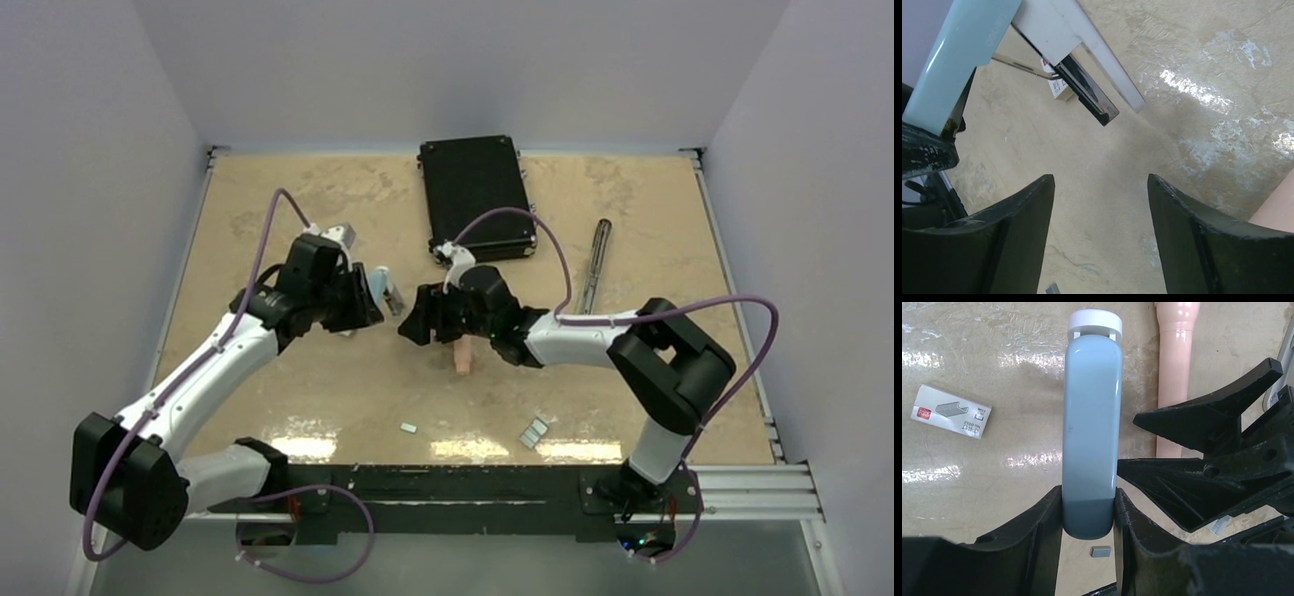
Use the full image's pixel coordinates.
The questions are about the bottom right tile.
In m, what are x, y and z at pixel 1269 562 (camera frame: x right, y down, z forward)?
(0.022, 0.015, 0.031)

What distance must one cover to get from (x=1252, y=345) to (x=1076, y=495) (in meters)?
0.372

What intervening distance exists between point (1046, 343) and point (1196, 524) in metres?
0.211

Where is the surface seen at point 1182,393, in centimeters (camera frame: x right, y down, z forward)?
(9.4, -6.8, 27.7)

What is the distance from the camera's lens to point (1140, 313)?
0.266 meters

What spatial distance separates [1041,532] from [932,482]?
200 millimetres

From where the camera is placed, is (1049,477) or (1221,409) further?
(1049,477)

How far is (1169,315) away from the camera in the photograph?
24.6 cm

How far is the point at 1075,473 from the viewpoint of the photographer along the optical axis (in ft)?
0.389

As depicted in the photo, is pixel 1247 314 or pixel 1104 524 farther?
pixel 1247 314

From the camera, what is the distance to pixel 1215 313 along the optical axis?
1.012ft

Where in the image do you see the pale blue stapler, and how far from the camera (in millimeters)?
[1090,424], 115 millimeters

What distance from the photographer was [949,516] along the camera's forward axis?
0.233 m

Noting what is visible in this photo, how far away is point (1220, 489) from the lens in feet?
0.505

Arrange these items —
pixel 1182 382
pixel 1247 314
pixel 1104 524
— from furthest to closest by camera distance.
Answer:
pixel 1247 314
pixel 1182 382
pixel 1104 524

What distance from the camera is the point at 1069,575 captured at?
1.010ft

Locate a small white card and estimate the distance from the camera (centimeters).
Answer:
[951, 410], 19.9 centimeters

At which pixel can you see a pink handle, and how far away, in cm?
(1178, 363), 26.3 cm

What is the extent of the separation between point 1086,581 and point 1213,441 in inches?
9.61

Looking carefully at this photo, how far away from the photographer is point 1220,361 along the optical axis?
331 mm
